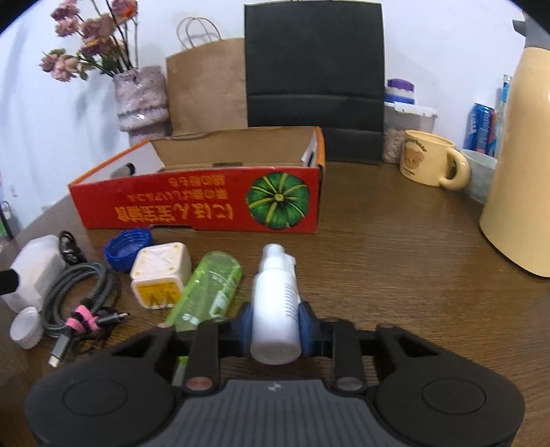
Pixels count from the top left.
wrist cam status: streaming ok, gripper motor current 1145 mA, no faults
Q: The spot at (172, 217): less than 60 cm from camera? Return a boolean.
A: True
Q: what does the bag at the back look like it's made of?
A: brown paper
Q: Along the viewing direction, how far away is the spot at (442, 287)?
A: 18.4 cm
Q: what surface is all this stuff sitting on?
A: It's all on a dark brown wood-grain tabletop.
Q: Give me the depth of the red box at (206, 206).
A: 24.9 cm
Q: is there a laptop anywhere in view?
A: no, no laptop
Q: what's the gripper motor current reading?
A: 1145 mA
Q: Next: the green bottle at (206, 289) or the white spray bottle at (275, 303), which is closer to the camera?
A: The white spray bottle
